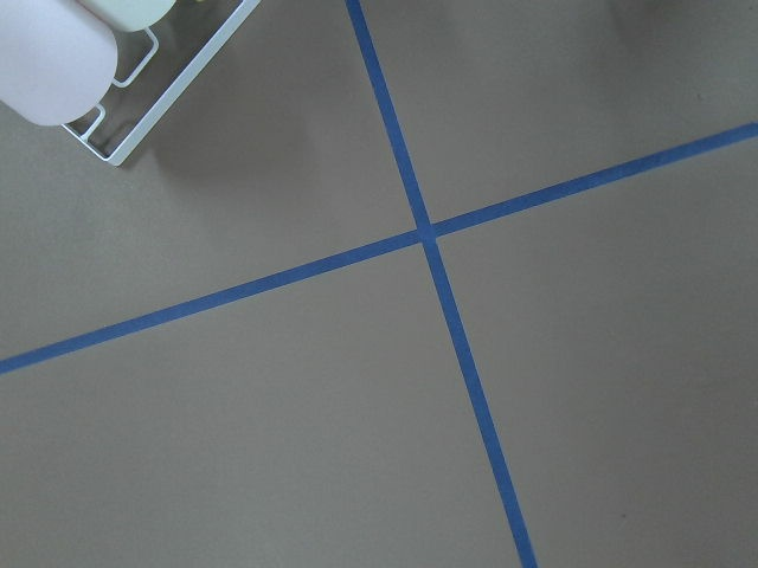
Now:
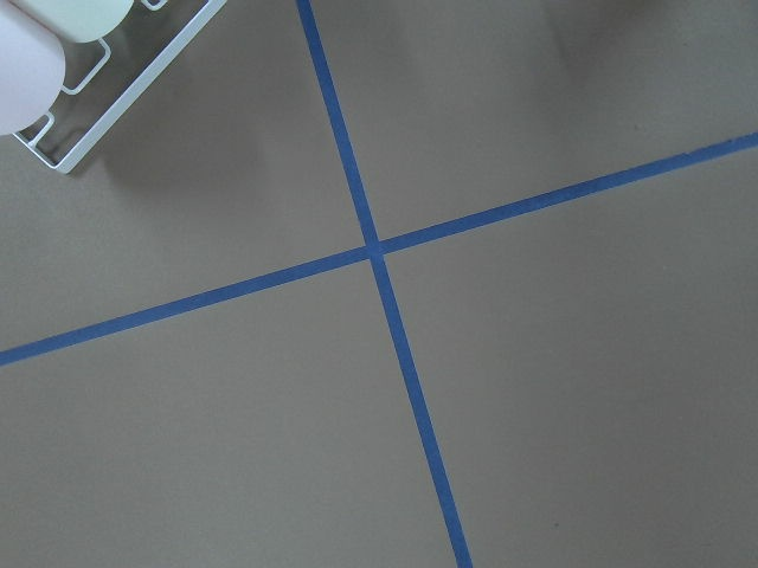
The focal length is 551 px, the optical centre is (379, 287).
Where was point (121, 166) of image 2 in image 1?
[170, 156]
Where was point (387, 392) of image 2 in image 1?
[443, 378]
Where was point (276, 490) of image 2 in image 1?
[331, 479]
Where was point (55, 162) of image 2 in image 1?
[106, 155]
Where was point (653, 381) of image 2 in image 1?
[725, 364]
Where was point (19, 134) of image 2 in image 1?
[70, 126]
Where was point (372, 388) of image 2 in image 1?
[427, 375]
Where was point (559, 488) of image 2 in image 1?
[626, 477]
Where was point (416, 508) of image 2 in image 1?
[475, 498]
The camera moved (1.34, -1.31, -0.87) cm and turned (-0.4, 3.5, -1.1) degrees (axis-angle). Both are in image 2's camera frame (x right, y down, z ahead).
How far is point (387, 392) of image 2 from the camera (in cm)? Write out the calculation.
In image 1: (443, 378)
Lens distortion: small
With the camera's turn undone = (443, 378) rotated by (0.4, -3.5, 1.1) degrees = (407, 374)
Disparity in x = 407 - 387 = 20 px
Pixels from centre = 407 - 379 = 28 px
Depth = (focal length × move right - pixels from centre × move ahead) / disparity = (551 × 1.34 - 28 × (-0.87)) / 20 = (738.34 - (-24.36)) / 20 = 762.7 / 20 = 38.1 cm
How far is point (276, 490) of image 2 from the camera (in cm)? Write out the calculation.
In image 1: (331, 479)
Lens distortion: small
With the camera's turn undone = (331, 479) rotated by (0.4, -3.5, 1.1) degrees = (293, 475)
Disparity in x = 293 - 276 = 17 px
Pixels from centre = 293 - 379 = -86 px
Depth = (focal length × move right - pixels from centre × move ahead) / disparity = (551 × 1.34 - (-86) × (-0.87)) / 17 = (738.34 - 74.82) / 17 = 663.52 / 17 = 39.0 cm
